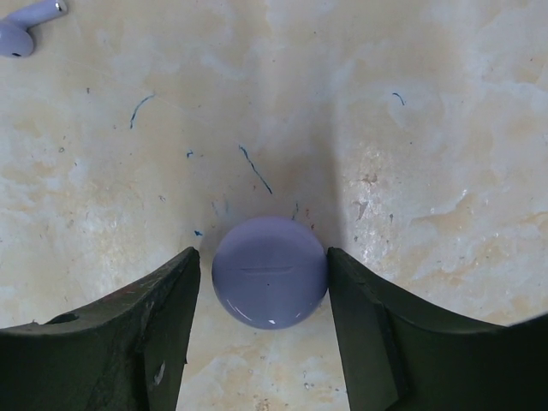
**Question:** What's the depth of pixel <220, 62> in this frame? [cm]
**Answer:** 13.6 centimeters.

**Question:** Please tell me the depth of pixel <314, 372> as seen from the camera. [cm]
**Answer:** 16.5 centimeters.

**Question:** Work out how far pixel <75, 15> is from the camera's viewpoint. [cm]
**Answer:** 13.4 centimeters.

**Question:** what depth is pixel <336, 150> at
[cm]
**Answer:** 14.2 centimeters.

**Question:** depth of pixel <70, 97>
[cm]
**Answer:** 14.1 centimeters.

